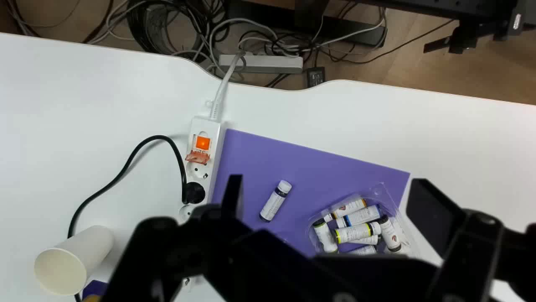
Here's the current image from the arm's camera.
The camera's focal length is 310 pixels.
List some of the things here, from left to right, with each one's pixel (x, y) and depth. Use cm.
white paper cup: [65, 268]; 48.1 cm
black power plug: [195, 193]; 51.0 cm
white power strip: [205, 137]; 50.2 cm
white power strip: [255, 63]; 123.6 cm
small white bottle: [272, 205]; 53.4 cm
black power adapter: [315, 76]; 128.3 cm
purple sheet: [318, 179]; 54.4 cm
small white bottle: [320, 227]; 53.7 cm
small white bottle: [343, 235]; 51.2 cm
small white bottle: [357, 204]; 52.9 cm
small white bottle: [367, 249]; 54.2 cm
small white bottle: [372, 212]; 52.4 cm
small white bottle: [374, 239]; 53.2 cm
clear plastic container: [378, 194]; 54.5 cm
small white bottle: [389, 233]; 52.8 cm

